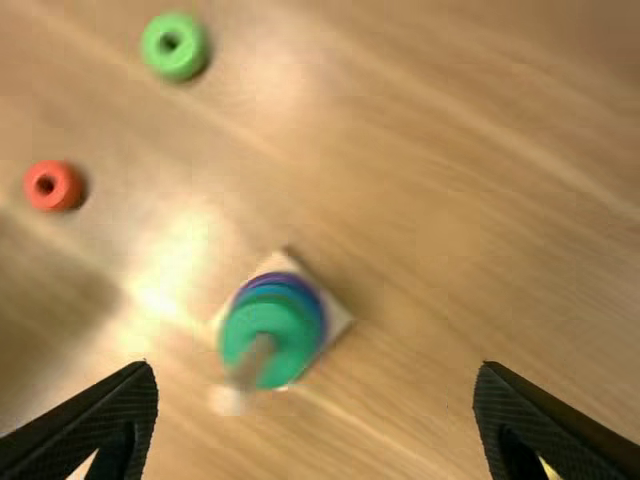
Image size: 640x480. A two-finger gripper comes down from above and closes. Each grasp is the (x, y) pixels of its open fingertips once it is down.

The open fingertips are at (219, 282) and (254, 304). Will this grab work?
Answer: No

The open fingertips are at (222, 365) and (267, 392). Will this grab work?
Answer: Yes

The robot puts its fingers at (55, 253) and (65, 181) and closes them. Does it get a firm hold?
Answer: No

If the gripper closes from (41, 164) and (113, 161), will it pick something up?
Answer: No

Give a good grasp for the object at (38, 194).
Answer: [[52, 223], [67, 153]]

